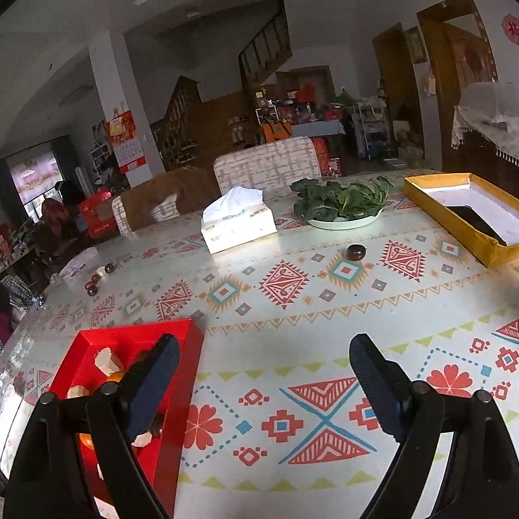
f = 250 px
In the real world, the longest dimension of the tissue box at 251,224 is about 13.6 cm.
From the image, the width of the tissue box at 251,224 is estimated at 5.7 cm.
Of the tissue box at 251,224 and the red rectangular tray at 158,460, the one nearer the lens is the red rectangular tray.
